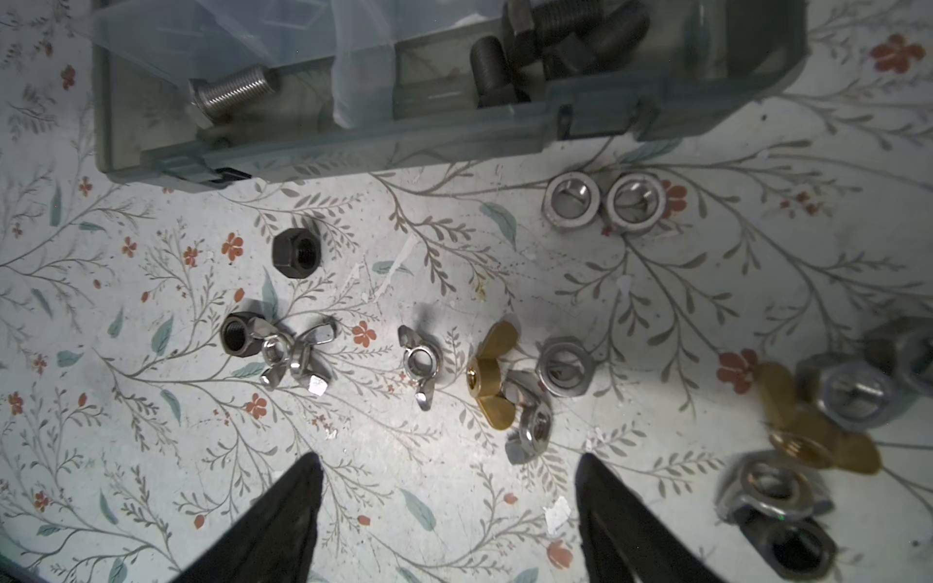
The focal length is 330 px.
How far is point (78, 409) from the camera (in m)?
0.251
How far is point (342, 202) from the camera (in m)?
0.189
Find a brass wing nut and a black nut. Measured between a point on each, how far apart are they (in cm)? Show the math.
Brass wing nut: pixel (484, 377), depth ≈ 15.0 cm
Black nut: pixel (296, 244), depth ≈ 17.4 cm
Gap across the image ≈ 11.4 cm
Depth gap = 17.4 - 15.0 = 2.4 cm
Total distance = sqrt(gap across the image^2 + depth gap^2) = sqrt(11.4^2 + 2.4^2) = 11.6 cm
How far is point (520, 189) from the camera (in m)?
0.163
